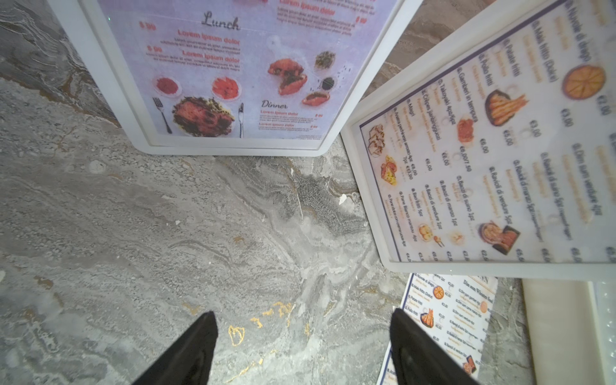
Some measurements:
Question: What's the range from the camera to pixel (x=396, y=197)? Reply in plain English.
Answer: Pixel (x=396, y=197) is at a depth of 20.7 centimeters.

Question: How far is pixel (x=361, y=79) from me, looking through this camera? Reply in plain English.
Answer: Measured from the camera, pixel (x=361, y=79) is 14.9 centimeters away.

Question: Now determine: pixel (x=542, y=289) or pixel (x=203, y=316), which is farther from the camera? Reply in plain English.
Answer: Between pixel (x=542, y=289) and pixel (x=203, y=316), the more distant from the lens is pixel (x=542, y=289).

Question: Pixel (x=542, y=289) to pixel (x=111, y=283), how far? Reply in plain English.
Answer: The distance of pixel (x=542, y=289) from pixel (x=111, y=283) is about 47.1 centimeters.

Question: Given 5 centimeters, is pixel (x=391, y=22) nearer the camera than that?
Answer: No.

Question: Can you tell how far pixel (x=71, y=308) is from the camera? Reply in plain English.
Answer: In this image, the depth of pixel (x=71, y=308) is roughly 15.1 centimeters.

Question: Straight-line distance, pixel (x=391, y=22) to pixel (x=361, y=79)? Reply in plain English.
Answer: The estimated distance from pixel (x=361, y=79) to pixel (x=391, y=22) is 3.4 centimeters.

Question: please estimate depth for pixel (x=111, y=283)
Reply in plain English.
Answer: From the lens, pixel (x=111, y=283) is about 16.0 centimeters away.

